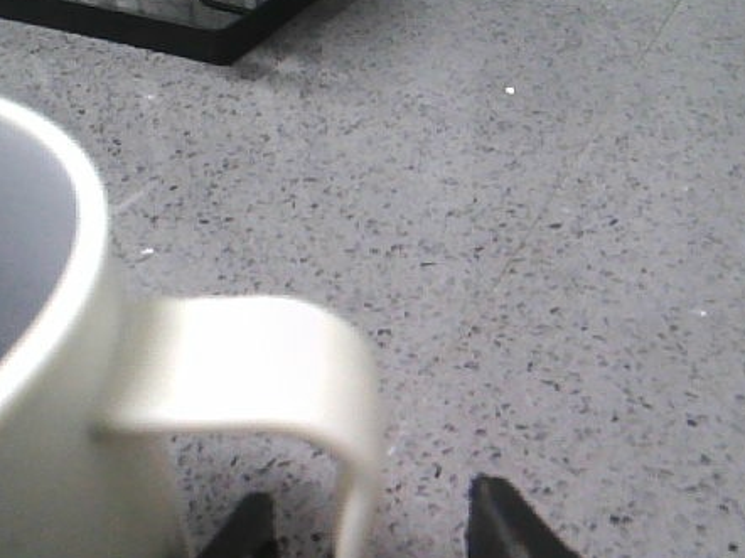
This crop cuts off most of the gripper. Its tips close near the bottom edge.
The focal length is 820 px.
Question: I need to point straight at the cup. How much left/right, how much up/down? Answer in cm. Leave out the unit. Use signs: + is right and up.
Answer: [-2.5, +4.7]

